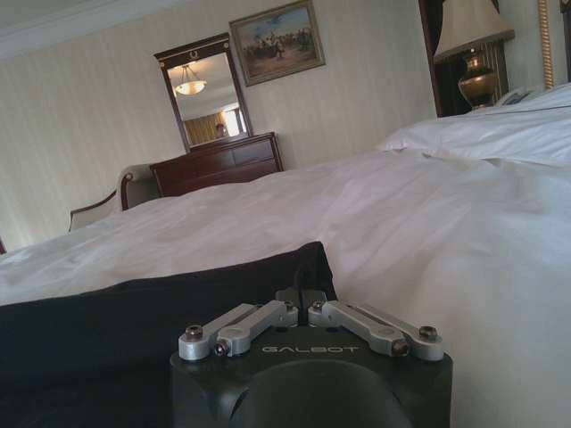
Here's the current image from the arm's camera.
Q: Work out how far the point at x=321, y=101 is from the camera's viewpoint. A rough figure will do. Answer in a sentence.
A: The distance from the camera to the point at x=321, y=101 comes out to 3.4 metres.
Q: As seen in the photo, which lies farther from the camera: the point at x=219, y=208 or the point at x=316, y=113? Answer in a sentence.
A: Of the point at x=219, y=208 and the point at x=316, y=113, the one with the larger depth is the point at x=316, y=113.
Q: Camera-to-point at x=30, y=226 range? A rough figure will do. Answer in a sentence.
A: The depth of the point at x=30, y=226 is 3.8 metres.
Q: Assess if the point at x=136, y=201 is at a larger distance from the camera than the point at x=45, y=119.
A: No.
